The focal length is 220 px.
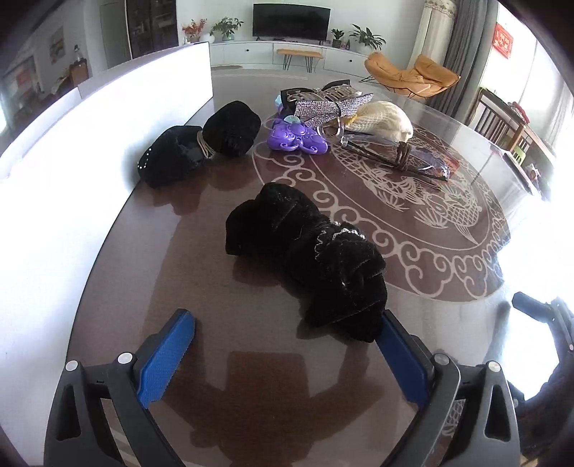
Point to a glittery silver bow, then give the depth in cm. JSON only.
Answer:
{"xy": [329, 103], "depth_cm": 17.1}

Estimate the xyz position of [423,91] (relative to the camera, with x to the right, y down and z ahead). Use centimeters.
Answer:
(118.7, -131.1, 120.3)

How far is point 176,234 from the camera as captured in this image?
14.6cm

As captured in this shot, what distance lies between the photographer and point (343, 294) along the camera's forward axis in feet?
0.31

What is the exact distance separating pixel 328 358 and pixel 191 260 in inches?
4.05

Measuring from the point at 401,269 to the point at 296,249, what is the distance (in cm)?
8.5

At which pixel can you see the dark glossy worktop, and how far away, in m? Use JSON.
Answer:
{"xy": [252, 378], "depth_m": 0.102}

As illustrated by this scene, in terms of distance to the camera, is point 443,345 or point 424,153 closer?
point 443,345

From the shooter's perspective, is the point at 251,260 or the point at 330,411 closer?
the point at 330,411

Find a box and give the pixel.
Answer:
[90, 150]

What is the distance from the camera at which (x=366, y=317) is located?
0.10 m

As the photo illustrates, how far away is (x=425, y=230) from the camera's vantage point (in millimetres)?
161

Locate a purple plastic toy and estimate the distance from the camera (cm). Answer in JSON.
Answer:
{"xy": [298, 138], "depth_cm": 18.3}

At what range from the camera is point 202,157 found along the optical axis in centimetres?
16.3

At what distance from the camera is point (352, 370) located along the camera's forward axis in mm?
105

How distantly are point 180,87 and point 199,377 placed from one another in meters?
0.30

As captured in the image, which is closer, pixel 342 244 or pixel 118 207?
pixel 342 244

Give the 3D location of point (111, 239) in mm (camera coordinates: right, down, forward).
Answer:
(-137, -8, 140)

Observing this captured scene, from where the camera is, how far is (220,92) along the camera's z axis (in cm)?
29.8

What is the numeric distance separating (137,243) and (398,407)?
206 millimetres

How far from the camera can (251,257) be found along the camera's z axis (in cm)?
13.9
